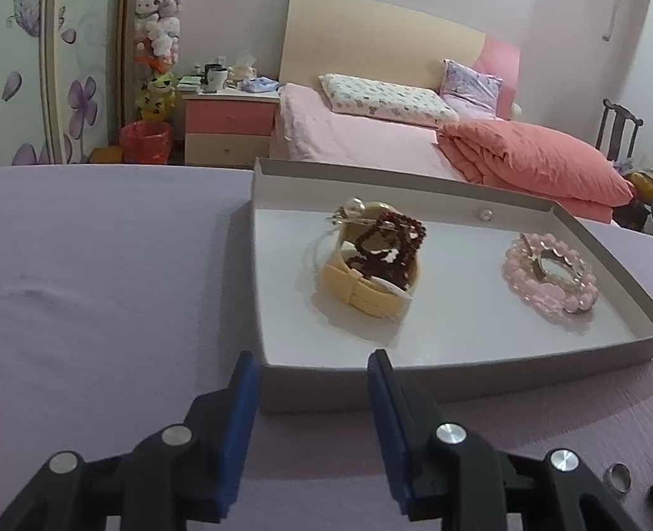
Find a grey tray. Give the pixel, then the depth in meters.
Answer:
[448,377], 0.167 meters

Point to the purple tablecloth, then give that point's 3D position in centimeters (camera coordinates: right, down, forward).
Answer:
(33, 311), at (-17.1, 2.7, 17.7)

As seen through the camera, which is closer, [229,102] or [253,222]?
[253,222]

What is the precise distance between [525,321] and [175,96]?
6.471 feet

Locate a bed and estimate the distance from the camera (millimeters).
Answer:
(379, 128), 1607 millimeters

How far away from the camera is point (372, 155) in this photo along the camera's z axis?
1.339m

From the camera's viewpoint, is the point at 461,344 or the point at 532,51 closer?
the point at 461,344

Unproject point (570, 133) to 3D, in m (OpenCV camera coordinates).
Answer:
(1.948, -1.044, 2.506)

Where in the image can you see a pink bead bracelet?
(552, 276)

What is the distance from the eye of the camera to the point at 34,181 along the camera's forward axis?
29.0 centimetres

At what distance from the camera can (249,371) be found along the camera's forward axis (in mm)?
104

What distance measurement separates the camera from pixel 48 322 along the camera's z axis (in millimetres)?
175

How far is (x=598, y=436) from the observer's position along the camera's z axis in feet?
0.577

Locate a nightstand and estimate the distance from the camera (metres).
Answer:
(231, 125), 1.778 metres

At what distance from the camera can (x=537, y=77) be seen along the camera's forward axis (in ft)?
7.194

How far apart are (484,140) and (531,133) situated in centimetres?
21.7

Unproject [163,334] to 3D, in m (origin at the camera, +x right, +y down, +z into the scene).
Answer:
(-0.086, 0.036, 0.190)

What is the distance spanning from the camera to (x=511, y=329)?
243mm

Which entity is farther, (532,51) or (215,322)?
(532,51)

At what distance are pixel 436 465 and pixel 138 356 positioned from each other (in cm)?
15.7

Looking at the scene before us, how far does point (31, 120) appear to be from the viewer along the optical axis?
0.957 m

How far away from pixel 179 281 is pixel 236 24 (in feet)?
6.742
